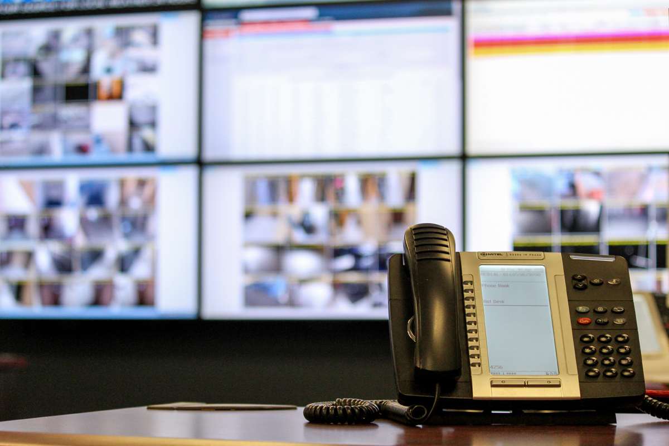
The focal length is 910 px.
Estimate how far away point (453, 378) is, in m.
0.922
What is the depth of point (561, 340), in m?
0.965
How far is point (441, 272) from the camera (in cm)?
95.7
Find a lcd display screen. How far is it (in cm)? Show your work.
Position in the image: (518, 319)
Edge pixels: (507, 265), (528, 374)
Size in the image = √((528 - 507)² + (374 - 265)²) = 111 px
Actual size ≈ 12.1 cm
Distance = focal length · actual size / size in the image = 910 · 12.1 / 111 = 99.2 cm
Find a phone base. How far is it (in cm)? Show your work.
Position in the image: (523, 418)
Edge pixels: (424, 423), (614, 418)
Size in the image = √((614 - 424)² + (423 - 418)²) = 190 px
Actual size ≈ 19.7 cm
Distance = focal length · actual size / size in the image = 910 · 19.7 / 190 = 94.4 cm
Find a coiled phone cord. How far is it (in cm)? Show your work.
Position in the image: (368, 411)
Edge pixels: (304, 413), (436, 406)
Size in the image = √((436 - 304)² + (413 - 406)²) = 132 px
Actual size ≈ 13.9 cm
Distance = focal length · actual size / size in the image = 910 · 13.9 / 132 = 95.8 cm
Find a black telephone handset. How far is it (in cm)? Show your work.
Position in the image: (434, 299)
Edge pixels: (427, 223), (441, 378)
Size in the image = √((441 - 427)² + (378 - 223)²) = 156 px
Actual size ≈ 16.2 cm
Distance = focal length · actual size / size in the image = 910 · 16.2 / 156 = 94.5 cm
